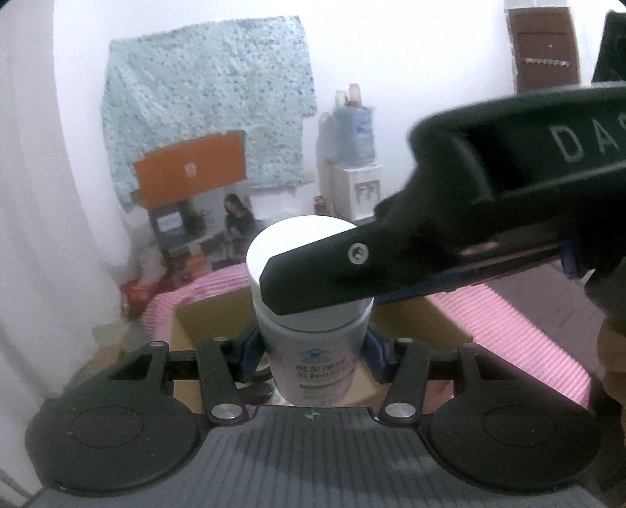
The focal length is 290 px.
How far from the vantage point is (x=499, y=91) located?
211.8 cm

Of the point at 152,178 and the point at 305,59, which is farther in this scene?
the point at 305,59

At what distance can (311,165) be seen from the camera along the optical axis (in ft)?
6.39

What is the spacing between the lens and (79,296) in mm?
1157

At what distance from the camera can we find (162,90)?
1.37 metres

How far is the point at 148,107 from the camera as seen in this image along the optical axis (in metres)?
1.39

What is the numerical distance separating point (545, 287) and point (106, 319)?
1853 mm

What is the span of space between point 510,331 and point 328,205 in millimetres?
1782

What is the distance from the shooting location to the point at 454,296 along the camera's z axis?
0.47 meters

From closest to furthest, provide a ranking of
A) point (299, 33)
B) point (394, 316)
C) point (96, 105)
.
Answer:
point (394, 316)
point (96, 105)
point (299, 33)

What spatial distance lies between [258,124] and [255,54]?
0.48 metres

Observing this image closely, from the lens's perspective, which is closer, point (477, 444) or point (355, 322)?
point (477, 444)

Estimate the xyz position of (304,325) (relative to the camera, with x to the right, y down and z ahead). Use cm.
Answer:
(-0.3, 2.2, 9.2)

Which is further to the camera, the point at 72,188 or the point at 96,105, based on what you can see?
the point at 96,105

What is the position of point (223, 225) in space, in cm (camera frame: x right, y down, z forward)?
(-38.8, -14.0, 121.7)

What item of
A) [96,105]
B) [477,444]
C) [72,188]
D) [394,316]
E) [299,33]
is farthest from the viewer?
[299,33]

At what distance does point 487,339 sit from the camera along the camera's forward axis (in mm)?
374

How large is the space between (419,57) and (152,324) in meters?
2.40

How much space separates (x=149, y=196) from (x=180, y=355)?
112.4 centimetres

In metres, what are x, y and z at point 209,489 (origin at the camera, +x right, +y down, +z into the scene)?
(-0.018, 0.041, 0.038)

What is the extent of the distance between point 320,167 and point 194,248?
112.8 centimetres

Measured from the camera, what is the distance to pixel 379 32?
5.280 feet

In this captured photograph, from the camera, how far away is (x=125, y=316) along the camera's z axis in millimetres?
1269
